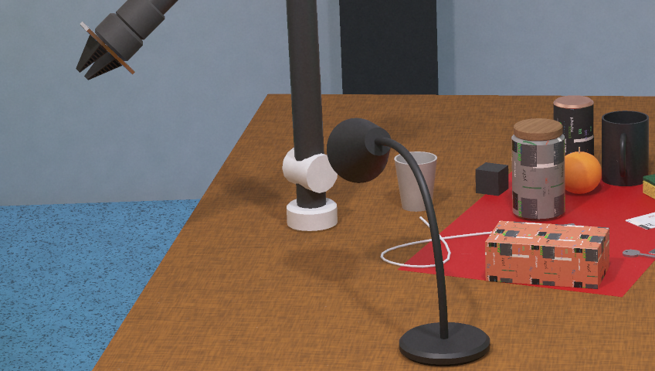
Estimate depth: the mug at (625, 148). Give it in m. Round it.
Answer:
~3.7 m
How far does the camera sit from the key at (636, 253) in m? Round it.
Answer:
~3.4 m
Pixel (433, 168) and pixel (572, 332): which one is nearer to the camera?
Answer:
pixel (572, 332)
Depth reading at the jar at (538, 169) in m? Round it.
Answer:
~3.5 m
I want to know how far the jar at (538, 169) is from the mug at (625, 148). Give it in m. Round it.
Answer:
~0.2 m
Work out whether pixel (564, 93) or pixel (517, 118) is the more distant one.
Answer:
pixel (564, 93)
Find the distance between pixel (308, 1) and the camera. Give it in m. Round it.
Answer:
~3.4 m
